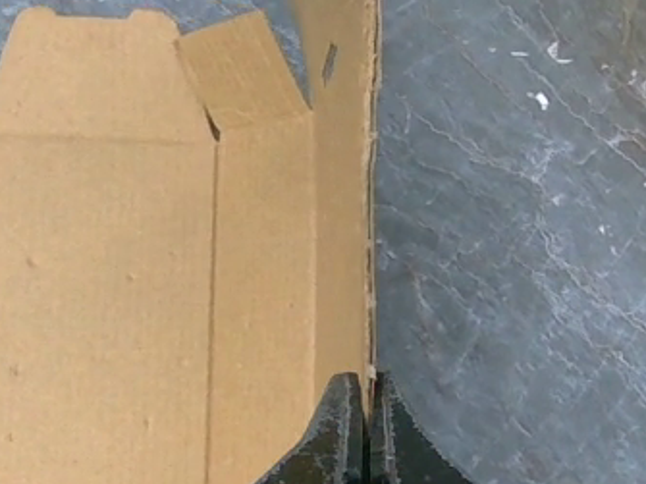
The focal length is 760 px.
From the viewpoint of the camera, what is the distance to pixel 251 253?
29.5cm

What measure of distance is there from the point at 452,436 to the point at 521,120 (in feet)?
0.47

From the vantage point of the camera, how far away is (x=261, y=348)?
28.8cm

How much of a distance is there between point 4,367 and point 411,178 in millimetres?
175

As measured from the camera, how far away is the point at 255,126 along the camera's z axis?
30.6 centimetres

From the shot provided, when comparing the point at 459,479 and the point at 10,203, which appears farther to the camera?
the point at 10,203

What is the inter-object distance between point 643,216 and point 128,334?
0.23m

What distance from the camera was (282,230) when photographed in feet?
0.97

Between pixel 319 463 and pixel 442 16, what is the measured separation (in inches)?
10.88

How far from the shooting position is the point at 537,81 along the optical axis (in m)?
0.34

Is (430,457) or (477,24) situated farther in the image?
(477,24)

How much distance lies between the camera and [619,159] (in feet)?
1.12

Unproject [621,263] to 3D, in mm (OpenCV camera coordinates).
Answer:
(136, 10, 334)

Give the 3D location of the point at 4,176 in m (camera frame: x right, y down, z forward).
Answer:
(-0.117, -0.024, 0.290)

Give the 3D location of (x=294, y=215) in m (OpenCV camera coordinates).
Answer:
(-0.011, -0.010, 0.298)

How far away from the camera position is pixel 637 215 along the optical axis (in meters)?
0.34

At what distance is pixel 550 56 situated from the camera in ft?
1.13

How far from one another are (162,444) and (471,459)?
0.12 m

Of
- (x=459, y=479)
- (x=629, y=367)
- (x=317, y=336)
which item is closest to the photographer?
(x=459, y=479)

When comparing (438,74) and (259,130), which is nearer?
(259,130)

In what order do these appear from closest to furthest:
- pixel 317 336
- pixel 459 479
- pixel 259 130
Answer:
pixel 459 479 → pixel 317 336 → pixel 259 130

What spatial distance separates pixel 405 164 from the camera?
0.32 m

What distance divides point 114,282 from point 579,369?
0.20 m
